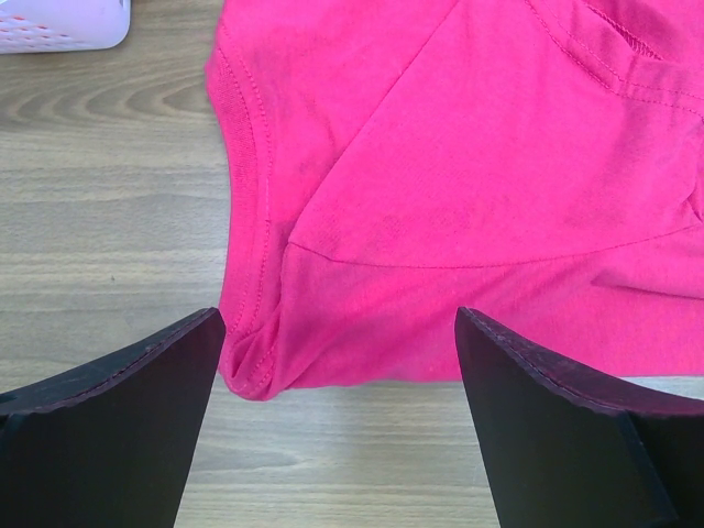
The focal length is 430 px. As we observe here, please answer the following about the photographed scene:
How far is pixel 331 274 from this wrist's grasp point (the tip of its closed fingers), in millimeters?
86

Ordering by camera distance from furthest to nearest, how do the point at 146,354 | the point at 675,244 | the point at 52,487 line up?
the point at 675,244 → the point at 146,354 → the point at 52,487

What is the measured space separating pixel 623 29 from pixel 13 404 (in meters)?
0.296

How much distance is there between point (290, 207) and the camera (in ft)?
0.798

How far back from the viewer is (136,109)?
0.847 feet

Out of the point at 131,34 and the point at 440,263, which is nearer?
the point at 440,263

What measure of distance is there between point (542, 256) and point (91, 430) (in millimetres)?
212

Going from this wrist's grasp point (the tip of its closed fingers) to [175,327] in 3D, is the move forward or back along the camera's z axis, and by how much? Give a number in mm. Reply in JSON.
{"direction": "back", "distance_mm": 27}

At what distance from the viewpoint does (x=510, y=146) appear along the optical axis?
23.2 cm

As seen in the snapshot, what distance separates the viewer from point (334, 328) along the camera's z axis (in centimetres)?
23.7

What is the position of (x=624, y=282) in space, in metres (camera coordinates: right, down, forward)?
(0.138, 0.006, 0.219)

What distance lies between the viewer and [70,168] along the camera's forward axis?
0.858ft

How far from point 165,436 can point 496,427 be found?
0.084 metres

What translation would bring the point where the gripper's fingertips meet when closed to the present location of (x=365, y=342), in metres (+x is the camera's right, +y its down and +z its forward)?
(0.012, 0.023, 0.086)

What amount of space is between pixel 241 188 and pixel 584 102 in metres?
0.195

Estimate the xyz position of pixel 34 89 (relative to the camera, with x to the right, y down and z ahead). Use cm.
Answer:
(-19.9, -11.2, 26.4)

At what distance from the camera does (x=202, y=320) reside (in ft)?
0.437

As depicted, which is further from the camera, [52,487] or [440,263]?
[440,263]

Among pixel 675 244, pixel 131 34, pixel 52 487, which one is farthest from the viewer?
pixel 131 34

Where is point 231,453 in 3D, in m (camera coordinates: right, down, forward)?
(-0.072, 0.107, 0.250)

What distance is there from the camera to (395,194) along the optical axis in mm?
234

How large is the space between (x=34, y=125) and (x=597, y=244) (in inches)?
13.26

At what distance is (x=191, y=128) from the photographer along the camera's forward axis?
0.255 metres

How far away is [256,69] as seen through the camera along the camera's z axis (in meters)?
0.243

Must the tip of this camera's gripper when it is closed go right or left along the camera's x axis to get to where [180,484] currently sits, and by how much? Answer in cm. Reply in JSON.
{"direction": "left", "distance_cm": 4.2}

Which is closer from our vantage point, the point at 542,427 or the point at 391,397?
the point at 542,427

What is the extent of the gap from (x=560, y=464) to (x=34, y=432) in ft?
0.286
